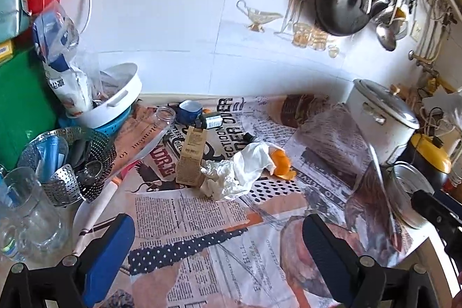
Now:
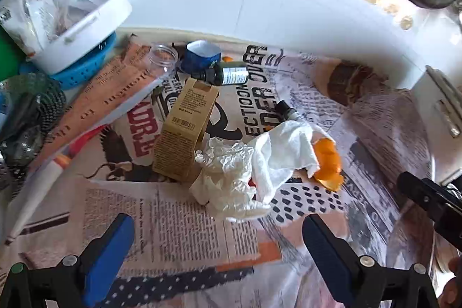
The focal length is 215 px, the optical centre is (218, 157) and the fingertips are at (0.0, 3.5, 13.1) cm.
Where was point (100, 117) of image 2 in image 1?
[132, 156]
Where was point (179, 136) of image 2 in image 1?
[190, 158]
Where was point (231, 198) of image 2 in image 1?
[225, 186]
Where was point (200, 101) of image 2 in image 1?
[198, 138]
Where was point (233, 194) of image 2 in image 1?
[226, 184]
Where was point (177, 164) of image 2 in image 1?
[191, 175]
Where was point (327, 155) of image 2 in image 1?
[280, 158]
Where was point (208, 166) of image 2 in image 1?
[208, 174]
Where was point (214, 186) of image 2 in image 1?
[214, 182]
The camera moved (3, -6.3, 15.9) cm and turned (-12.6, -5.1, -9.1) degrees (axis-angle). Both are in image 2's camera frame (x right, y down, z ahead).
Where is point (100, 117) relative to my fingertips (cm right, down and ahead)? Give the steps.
Same point in image 1: (132, 156)
Lens distortion: too large to triangulate
Depth ≈ 24.7 cm
Right of the camera ≈ -15.4 cm
Down from the camera ≈ -5.2 cm
Offset = (right, down, depth) - fingertips = (-15.4, -5.2, 24.7) - (0.0, 3.5, 13.1) = (-15.4, -8.7, 11.6) cm
Would the fingertips close on that exact spot? no
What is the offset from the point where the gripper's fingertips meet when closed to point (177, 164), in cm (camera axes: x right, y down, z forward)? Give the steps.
Same point in image 1: (191, 175)
Lens distortion: small
Without the rotation = (191, 175) rotated by (12.6, 5.1, 9.1) degrees = (211, 125)
Parallax in y = 125 - 164 = -39 px
Pixels from centre = 125 - 157 = -32 px
Depth = (focal length * move down - pixels from centre * move ahead) / parallax = (215 * (-6.3) - (-32) * 15.9) / (-39) = (-1354.5 - (-508.8)) / (-39) = -845.7 / (-39) = 21.7 cm
Right of the camera = (x - centre x) * depth / focal length = (177 - 218) * 21.7 / 215 = -4.1 cm
Down from the camera = (y - centre y) * depth / focal length = (164 - 157) * 21.7 / 215 = 0.7 cm
Offset = (right, down, depth) - fingertips = (-4.1, 0.7, 21.7) - (0.0, 3.5, 13.1) = (-4.1, -2.8, 8.6) cm
Would the fingertips close on that exact spot? no
